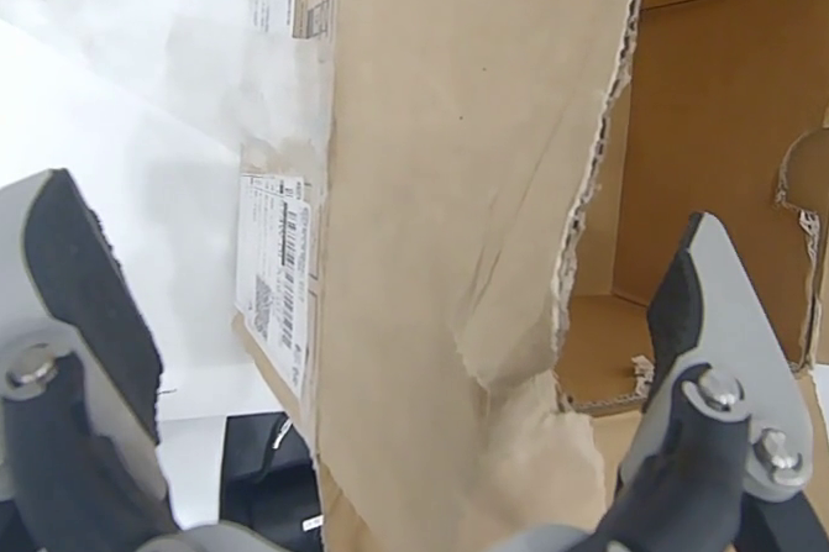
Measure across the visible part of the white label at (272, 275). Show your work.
Actual size ~ 8.1 cm
Endpoints: (270, 361), (276, 177)
Size in pixels = sqrt((276 - 270)**2 + (361 - 177)**2) = 184 px
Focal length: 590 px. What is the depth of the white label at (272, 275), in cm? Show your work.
Depth = focal length * actual size / size in pixels = 590 * 8.1 / 184 = 26.0 cm
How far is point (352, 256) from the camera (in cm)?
17.7
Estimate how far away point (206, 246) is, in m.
0.340
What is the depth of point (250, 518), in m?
0.749
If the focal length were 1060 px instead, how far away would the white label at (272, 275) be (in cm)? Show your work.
Depth = focal length * actual size / size in pixels = 1060 * 8.1 / 184 = 46.7 cm
